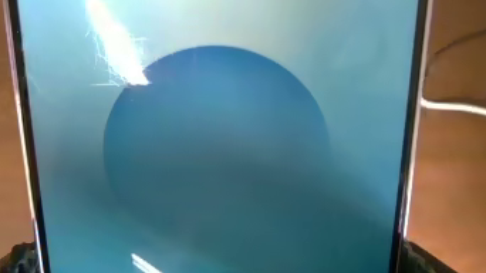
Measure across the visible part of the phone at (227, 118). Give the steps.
Physical size ~ 7.1 cm
Opposite edges: (20, 118), (415, 118)
Size in the image = 415 - 20 = 395 px
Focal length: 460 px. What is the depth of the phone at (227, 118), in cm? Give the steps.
Depth = focal length * physical size / size in the image = 460 * 7.1 / 395 = 8.3 cm
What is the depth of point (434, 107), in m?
0.65
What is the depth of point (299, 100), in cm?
8.2
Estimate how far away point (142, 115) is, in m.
0.08
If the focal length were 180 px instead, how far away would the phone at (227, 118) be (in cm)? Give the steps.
Depth = focal length * physical size / size in the image = 180 * 7.1 / 395 = 3.2 cm
